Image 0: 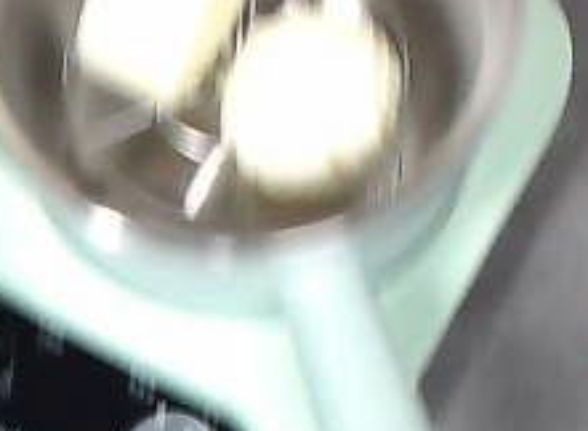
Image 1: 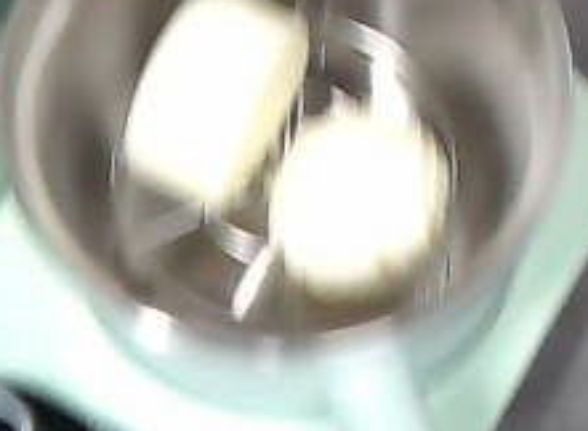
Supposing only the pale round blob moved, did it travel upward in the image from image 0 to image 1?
no
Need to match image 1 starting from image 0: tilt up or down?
up
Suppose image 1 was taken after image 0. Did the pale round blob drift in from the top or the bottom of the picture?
the top
